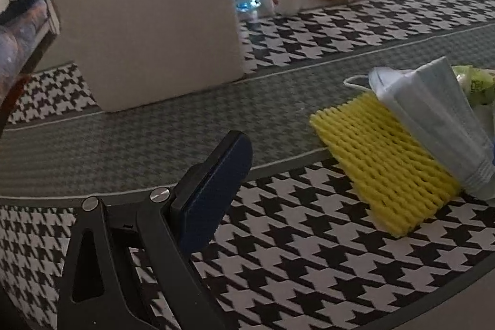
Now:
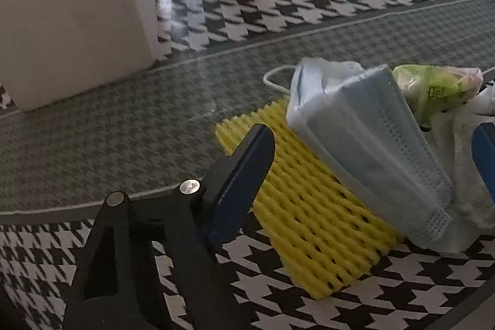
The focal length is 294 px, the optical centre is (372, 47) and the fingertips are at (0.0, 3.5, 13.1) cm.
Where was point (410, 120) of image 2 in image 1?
[462, 96]
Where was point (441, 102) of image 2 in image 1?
[480, 96]
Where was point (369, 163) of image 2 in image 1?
[436, 121]
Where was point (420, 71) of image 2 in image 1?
[464, 70]
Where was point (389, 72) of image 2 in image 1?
[447, 62]
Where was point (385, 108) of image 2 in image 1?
[446, 85]
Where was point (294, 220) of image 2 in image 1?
[378, 174]
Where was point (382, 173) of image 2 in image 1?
[445, 128]
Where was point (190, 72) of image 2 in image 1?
[278, 82]
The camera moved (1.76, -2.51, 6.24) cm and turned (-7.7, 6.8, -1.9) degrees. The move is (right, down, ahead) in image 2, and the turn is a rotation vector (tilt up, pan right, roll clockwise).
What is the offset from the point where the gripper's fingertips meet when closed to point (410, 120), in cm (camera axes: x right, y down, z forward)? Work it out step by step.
Same point in image 1: (462, 96)
Lens distortion: small
Without the rotation = (462, 96) rotated by (7.7, -6.8, 1.9) degrees = (423, 57)
Disparity in y = 57 - 120 = -63 px
Pixels from centre = 57 - 47 = 10 px
Depth = (focal length × move down - pixels from centre × move ahead) / disparity = (294 × (-2.51) - 10 × 6.24) / (-63) = (-737.94 - 62.4) / (-63) = -800.34 / (-63) = 12.7 cm
Right of the camera ≈ 1.7 cm
Down from the camera ≈ 3.3 cm
Offset = (right, down, depth) - fingertips = (1.7, 3.3, 12.7) - (0.0, 3.5, 13.1) = (1.7, -0.2, -0.4) cm
Is that point where the fingertips would close? yes
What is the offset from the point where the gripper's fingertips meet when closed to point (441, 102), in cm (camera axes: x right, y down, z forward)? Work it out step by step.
Same point in image 1: (480, 96)
Lens distortion: small
Without the rotation = (480, 96) rotated by (7.7, -6.8, 1.9) degrees = (440, 58)
Disparity in y = 58 - 102 = -44 px
Pixels from centre = 58 - 47 = 11 px
Depth = (focal length × move down - pixels from centre × move ahead) / disparity = (294 × (-2.51) - 11 × 6.24) / (-44) = (-737.94 - 68.64) / (-44) = -806.58 / (-44) = 18.3 cm
Right of the camera ≈ 4.4 cm
Down from the camera ≈ 3.6 cm
Offset = (right, down, depth) - fingertips = (4.4, 3.6, 18.3) - (0.0, 3.5, 13.1) = (4.4, 0.1, 5.2) cm
Is that point where the fingertips would close? no
